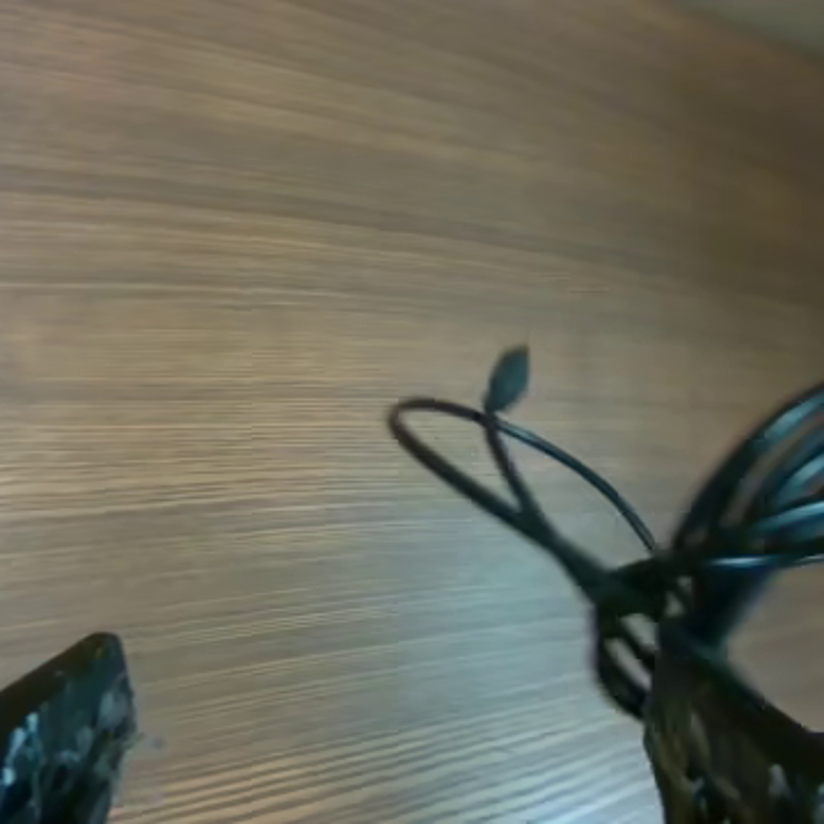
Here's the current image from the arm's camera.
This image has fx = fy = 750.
am i left of the small plug seen at column 511, row 374
A) No
B) Yes
B
please estimate depth for the small plug seen at column 511, row 374
A) 1009 millimetres
B) 2190 millimetres
C) 465 millimetres
C
